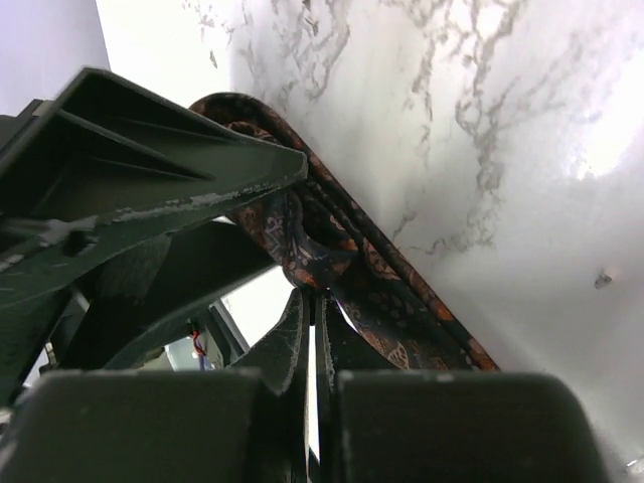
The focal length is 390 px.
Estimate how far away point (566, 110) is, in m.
0.078
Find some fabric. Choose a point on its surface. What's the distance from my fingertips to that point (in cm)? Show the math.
Where the fingertips would meet: pixel (315, 297), depth ~ 14.9 cm
Fabric: pixel (312, 226), depth ~ 14.1 cm
Ahead = object depth - fingertip depth = 14.1 - 14.9 = -0.8 cm
Right of the fingertips ~ -0.1 cm
Down from the fingertips ~ -2.6 cm
Straight-line distance = sqrt(ahead**2 + right**2 + down**2) = sqrt((-0.8)**2 + (-0.1)**2 + (-2.6)**2) = 2.7 cm
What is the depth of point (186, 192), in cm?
12.3
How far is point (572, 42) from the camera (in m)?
0.074
